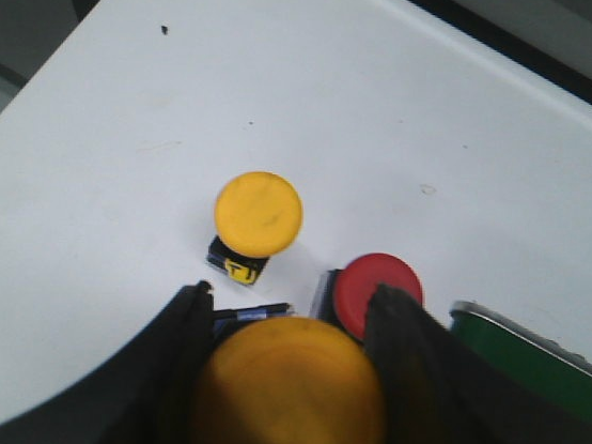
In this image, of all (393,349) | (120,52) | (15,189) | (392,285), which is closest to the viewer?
(393,349)

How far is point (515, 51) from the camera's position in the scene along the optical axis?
0.35 metres

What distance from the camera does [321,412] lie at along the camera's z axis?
9.5cm

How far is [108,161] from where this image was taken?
0.29 meters

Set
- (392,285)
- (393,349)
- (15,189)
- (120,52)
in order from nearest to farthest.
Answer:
(393,349), (392,285), (15,189), (120,52)

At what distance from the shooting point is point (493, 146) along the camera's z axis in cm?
33.4

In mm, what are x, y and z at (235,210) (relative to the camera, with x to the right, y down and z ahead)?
(-25, -5, 218)

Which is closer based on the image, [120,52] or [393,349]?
[393,349]

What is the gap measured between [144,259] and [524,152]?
242 mm

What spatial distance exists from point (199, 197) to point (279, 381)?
0.682ft

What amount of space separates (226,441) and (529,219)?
0.28 meters

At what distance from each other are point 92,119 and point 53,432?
0.846 ft

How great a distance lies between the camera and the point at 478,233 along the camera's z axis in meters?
0.32

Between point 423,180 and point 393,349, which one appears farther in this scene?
point 423,180

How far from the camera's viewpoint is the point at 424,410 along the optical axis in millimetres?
88

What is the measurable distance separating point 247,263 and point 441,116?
166 mm

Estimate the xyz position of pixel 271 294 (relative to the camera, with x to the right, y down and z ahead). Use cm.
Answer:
(-1.3, 4.0, 28.7)

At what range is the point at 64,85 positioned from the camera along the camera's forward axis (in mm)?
297

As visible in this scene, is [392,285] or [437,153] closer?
[392,285]

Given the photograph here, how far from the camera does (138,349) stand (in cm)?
9.1

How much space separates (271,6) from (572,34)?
7.34 inches

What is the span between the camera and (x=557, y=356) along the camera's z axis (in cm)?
22.9

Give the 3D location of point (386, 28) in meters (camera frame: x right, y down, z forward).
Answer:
(0.060, -0.128, 0.343)
